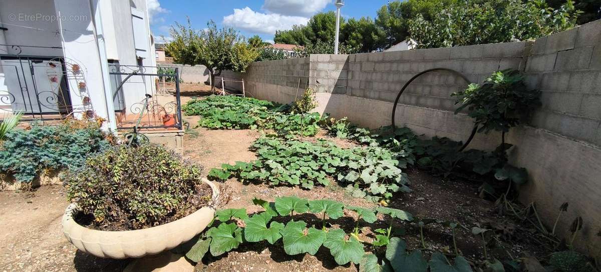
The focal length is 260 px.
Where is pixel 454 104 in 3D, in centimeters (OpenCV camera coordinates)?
(234, -48, 397)

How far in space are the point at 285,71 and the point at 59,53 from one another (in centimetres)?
553

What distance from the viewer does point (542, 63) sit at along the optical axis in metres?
2.83

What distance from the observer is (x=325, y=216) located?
250cm

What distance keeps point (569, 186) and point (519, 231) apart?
560 millimetres

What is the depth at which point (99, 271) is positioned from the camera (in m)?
1.86

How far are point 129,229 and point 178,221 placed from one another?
301 mm

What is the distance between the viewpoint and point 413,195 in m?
3.16

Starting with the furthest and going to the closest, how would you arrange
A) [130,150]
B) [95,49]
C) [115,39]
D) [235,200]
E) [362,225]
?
[115,39], [95,49], [235,200], [362,225], [130,150]

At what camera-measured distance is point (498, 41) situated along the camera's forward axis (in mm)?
5074

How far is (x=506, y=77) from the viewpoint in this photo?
302 centimetres

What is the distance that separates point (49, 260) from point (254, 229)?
156cm

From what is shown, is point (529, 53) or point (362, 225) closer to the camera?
point (362, 225)

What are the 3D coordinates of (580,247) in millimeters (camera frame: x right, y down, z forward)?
(2157, 854, 2002)

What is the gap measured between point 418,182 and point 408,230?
123 centimetres

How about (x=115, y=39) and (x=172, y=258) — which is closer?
(x=172, y=258)

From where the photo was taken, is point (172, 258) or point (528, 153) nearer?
point (172, 258)

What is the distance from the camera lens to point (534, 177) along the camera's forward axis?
8.76ft

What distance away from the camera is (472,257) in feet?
6.73

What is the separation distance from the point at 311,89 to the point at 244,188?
412 cm

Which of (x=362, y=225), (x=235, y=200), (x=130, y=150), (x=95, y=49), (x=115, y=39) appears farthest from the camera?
(x=115, y=39)

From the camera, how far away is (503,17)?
4.93 metres

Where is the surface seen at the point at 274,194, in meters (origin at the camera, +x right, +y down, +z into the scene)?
(-0.31, 0.70, 3.12)
